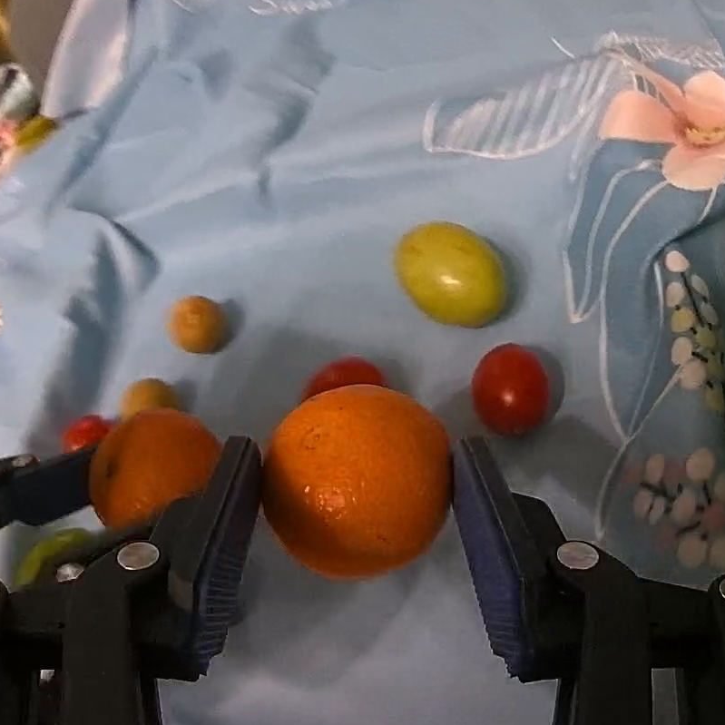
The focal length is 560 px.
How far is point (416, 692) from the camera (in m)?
0.14
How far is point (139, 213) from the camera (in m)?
0.30
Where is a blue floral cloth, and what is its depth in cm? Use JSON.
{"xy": [311, 79], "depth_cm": 34.7}
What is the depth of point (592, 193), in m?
0.19
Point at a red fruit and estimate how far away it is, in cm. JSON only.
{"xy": [507, 386], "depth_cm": 16.6}
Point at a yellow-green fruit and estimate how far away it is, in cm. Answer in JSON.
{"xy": [447, 268], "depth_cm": 19.3}
